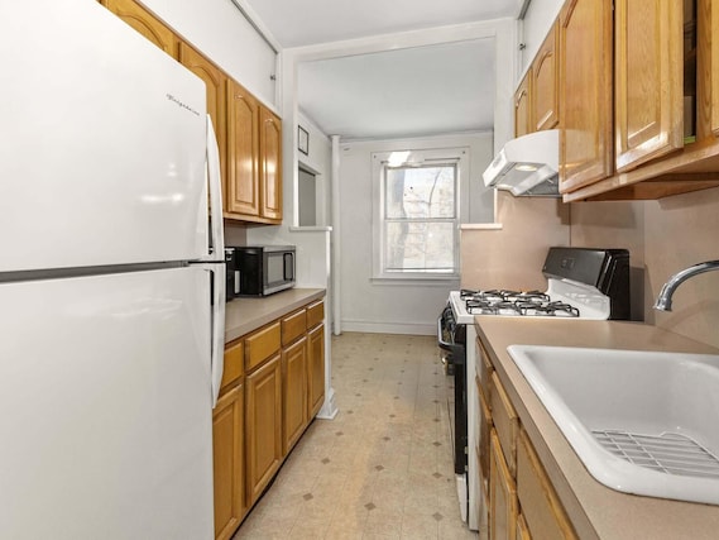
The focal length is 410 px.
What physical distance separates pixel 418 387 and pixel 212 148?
2712 millimetres

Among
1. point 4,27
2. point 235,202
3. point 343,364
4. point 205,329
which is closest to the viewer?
point 4,27

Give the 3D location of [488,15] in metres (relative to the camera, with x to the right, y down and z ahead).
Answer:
(0.81, -1.60, 2.60)

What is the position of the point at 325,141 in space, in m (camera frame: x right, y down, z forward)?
(-0.43, -1.59, 5.03)

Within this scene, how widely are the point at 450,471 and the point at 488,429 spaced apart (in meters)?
0.95

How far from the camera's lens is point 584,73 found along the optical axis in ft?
4.46

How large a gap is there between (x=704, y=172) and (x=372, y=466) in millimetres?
1921

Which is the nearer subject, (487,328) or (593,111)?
(593,111)

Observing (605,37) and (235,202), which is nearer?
(605,37)

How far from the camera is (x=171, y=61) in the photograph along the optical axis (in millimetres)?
994

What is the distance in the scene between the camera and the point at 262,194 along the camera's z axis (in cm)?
251

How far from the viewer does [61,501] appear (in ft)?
2.33

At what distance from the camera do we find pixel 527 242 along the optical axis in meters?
2.55

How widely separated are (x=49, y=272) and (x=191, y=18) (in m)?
1.82

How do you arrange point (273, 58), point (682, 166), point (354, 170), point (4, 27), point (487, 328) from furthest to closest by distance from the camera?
1. point (354, 170)
2. point (273, 58)
3. point (487, 328)
4. point (682, 166)
5. point (4, 27)

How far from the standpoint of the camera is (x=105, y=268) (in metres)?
0.83

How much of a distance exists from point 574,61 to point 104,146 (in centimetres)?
151

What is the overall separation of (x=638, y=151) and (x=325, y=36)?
93.9 inches

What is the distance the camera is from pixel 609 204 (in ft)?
6.39

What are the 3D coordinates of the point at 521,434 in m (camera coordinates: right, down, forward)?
(0.35, 0.36, 0.90)

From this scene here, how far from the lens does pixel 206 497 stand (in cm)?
118

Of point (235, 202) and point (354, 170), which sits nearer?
point (235, 202)

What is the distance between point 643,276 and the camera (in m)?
1.66
